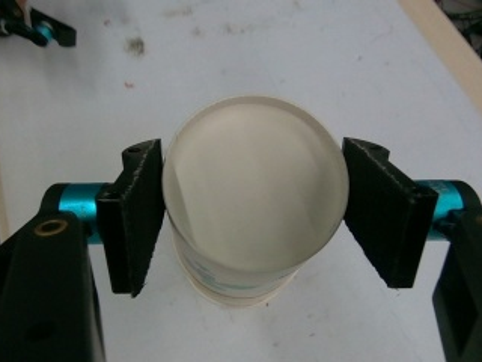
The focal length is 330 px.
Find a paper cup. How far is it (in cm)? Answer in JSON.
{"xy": [255, 180], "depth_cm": 10.0}
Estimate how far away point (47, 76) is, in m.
0.36
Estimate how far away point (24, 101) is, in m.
0.35
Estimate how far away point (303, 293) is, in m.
0.29
